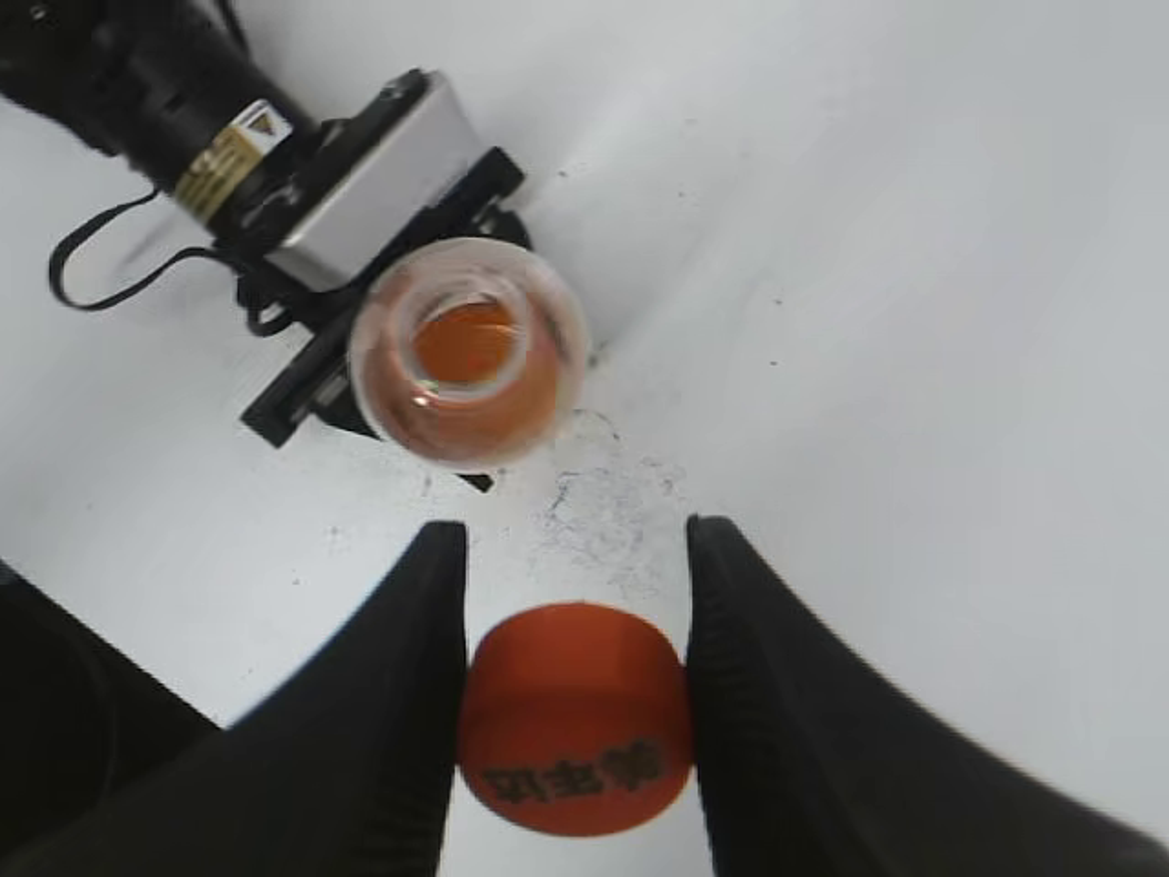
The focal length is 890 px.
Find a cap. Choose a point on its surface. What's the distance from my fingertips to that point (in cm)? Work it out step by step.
Where the fingertips would meet: pixel (580, 592), depth ≈ 12.1 cm
Cap: pixel (576, 718), depth ≈ 10.5 cm
Ahead = object depth − fingertip depth = 10.5 − 12.1 = -1.6 cm
Right of the fingertips ≈ 0.0 cm
Down from the fingertips ≈ 1.1 cm
Total distance = √(ahead² + right² + down²) = √((-1.6)² + 0.0² + 1.1²) = 1.9 cm
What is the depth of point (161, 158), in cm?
31.1
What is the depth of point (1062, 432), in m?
0.421
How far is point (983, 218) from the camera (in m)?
0.421
